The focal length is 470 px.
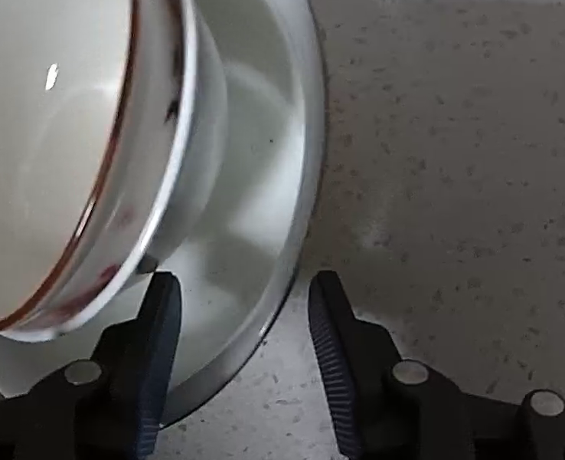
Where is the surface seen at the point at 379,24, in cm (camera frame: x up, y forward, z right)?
(6.4, 13.7, 3.2)

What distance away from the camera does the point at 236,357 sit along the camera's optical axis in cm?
14.3

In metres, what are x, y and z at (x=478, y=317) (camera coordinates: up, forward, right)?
(-0.026, 0.124, 0.056)

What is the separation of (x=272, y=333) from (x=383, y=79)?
8.8 centimetres

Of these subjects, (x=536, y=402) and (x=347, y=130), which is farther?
(x=347, y=130)

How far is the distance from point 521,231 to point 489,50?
0.05 metres

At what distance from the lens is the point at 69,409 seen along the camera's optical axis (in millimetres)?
67

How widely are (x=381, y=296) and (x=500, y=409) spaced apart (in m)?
0.06

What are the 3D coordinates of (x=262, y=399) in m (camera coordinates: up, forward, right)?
(-0.059, 0.154, -0.006)

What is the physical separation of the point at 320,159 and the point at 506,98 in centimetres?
5.9

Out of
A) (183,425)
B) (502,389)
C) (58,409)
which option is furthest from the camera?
(183,425)

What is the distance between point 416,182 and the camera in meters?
0.13

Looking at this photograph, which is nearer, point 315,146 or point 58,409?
point 58,409

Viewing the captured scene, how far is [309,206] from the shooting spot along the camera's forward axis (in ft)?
0.45

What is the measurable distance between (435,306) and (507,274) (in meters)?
0.02

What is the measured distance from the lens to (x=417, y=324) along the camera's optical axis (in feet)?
0.43

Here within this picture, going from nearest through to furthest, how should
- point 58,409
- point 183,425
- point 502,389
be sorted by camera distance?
point 58,409 < point 502,389 < point 183,425

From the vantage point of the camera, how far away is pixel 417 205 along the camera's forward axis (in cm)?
13.2

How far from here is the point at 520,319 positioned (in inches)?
4.69

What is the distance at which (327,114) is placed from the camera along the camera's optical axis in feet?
0.47

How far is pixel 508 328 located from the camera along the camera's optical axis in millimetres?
120
